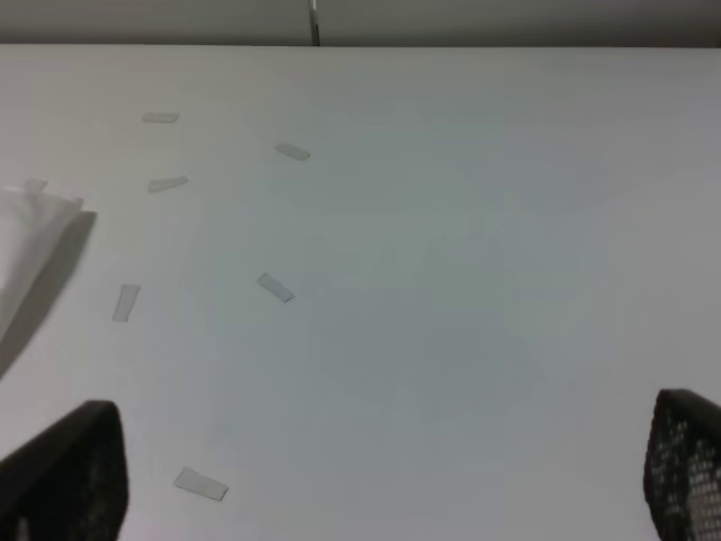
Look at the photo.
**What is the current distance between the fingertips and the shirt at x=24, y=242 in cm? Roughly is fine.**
44

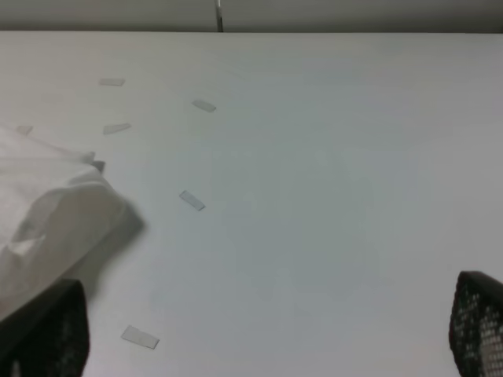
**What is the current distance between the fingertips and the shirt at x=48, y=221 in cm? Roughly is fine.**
28

